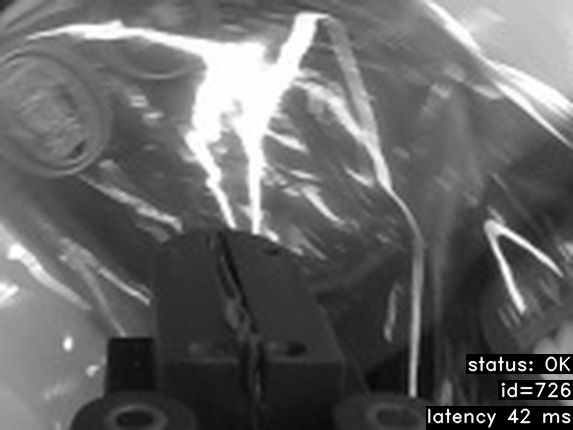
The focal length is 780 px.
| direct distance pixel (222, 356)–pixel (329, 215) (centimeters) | 3 |
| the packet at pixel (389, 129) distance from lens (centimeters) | 11 |
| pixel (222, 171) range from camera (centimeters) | 10 |
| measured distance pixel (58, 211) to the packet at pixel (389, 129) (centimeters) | 5 |
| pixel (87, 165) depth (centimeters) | 10 |
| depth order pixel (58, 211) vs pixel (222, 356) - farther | pixel (58, 211) |
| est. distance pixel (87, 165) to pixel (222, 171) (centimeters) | 2 |
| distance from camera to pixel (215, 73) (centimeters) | 10 |
